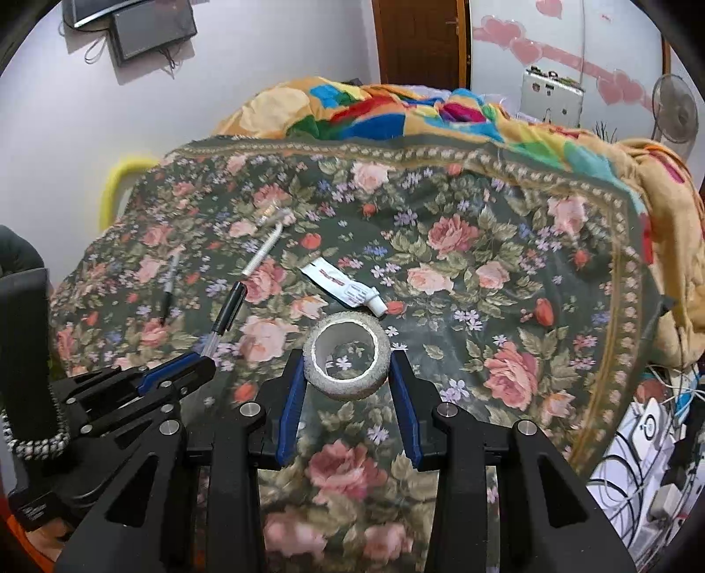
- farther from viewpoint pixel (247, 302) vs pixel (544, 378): pixel (247, 302)
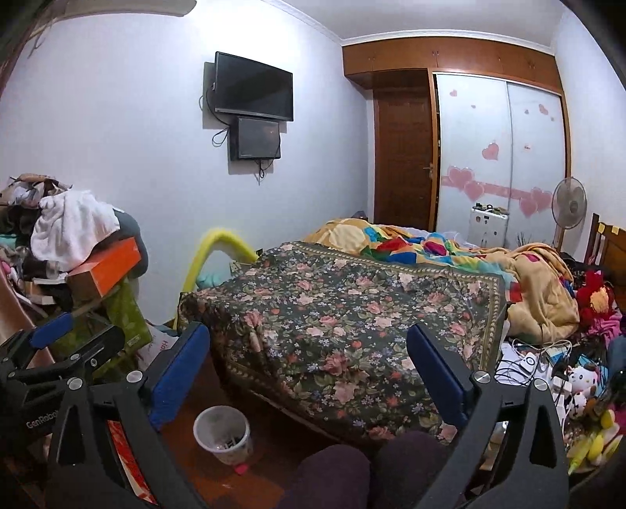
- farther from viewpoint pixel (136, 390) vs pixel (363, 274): pixel (363, 274)
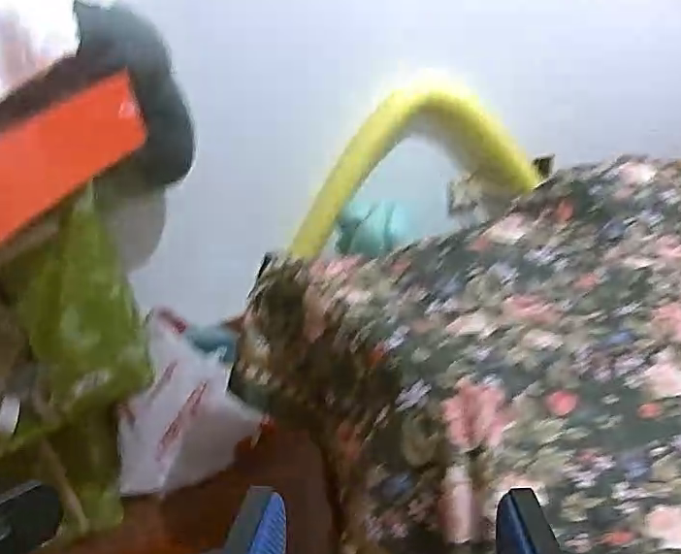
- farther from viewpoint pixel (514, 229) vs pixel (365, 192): pixel (365, 192)
